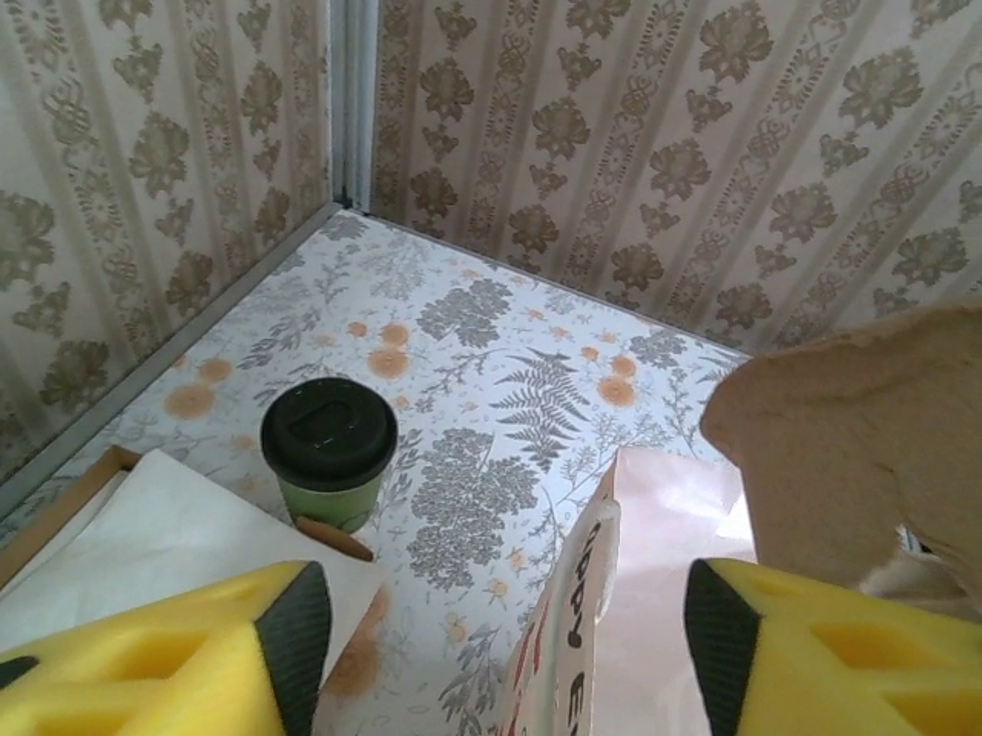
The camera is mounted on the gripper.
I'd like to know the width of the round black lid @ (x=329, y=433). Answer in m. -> 0.086 metres.
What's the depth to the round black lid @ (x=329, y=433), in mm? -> 385 millimetres.
